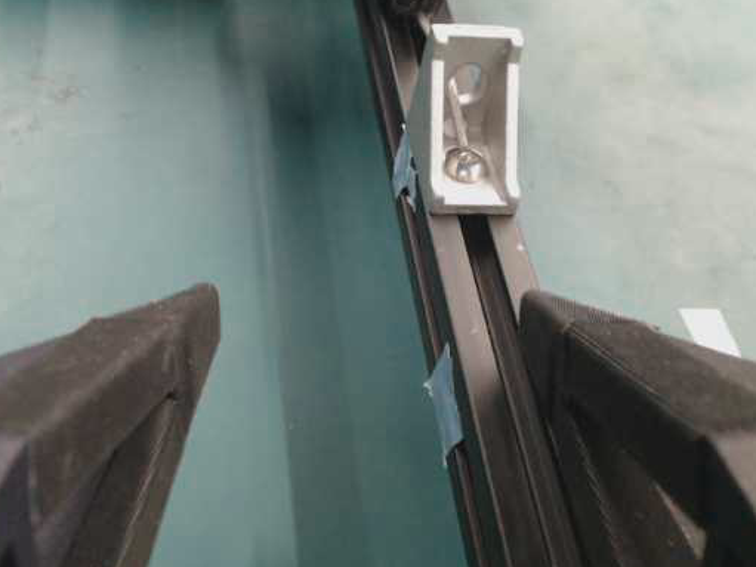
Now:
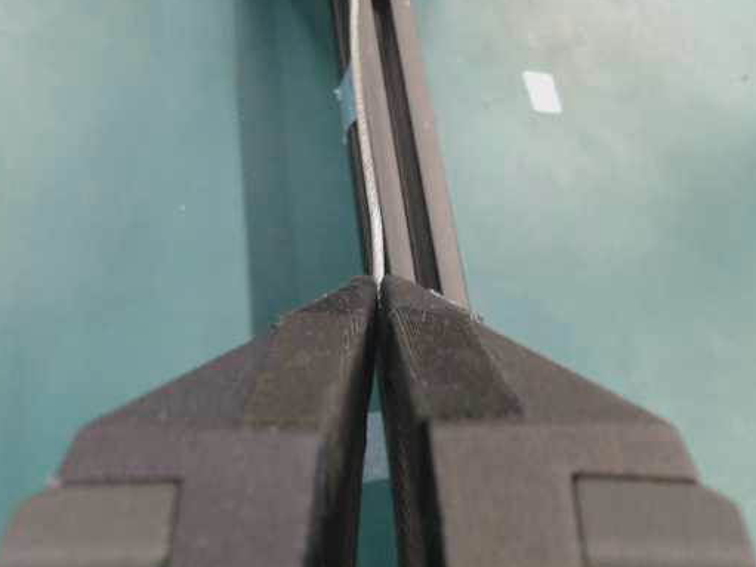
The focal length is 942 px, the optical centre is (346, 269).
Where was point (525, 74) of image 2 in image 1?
[683, 312]
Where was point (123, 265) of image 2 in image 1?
out of view
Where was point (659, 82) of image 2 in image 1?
out of view
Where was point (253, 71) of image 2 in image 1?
[302, 350]
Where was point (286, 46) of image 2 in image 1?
[346, 307]
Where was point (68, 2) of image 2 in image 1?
[43, 272]
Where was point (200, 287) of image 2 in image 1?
out of view
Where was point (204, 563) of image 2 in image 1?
out of view
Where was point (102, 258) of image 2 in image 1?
out of view
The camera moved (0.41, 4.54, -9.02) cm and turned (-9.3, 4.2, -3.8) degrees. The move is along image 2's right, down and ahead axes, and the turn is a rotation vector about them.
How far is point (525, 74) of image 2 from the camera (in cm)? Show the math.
Same point in image 1: (683, 312)
Lens distortion: small
With the camera's turn undone = (683, 312) rotated by (9.3, -4.2, 3.8) degrees = (610, 179)
Disparity in y = 179 - 74 = 105 px
Pixels from centre = 179 - 269 = -90 px
Depth = (focal length * move down - pixels from centre * move ahead) / disparity = (942 * 4.54 - (-90) * (-9.02)) / 105 = (4276.68 - 811.8) / 105 = 3464.88 / 105 = 33.0 cm
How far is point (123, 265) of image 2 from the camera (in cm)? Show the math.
Same point in image 1: out of view, so can't triangulate
Depth by eye: about 25.1 cm
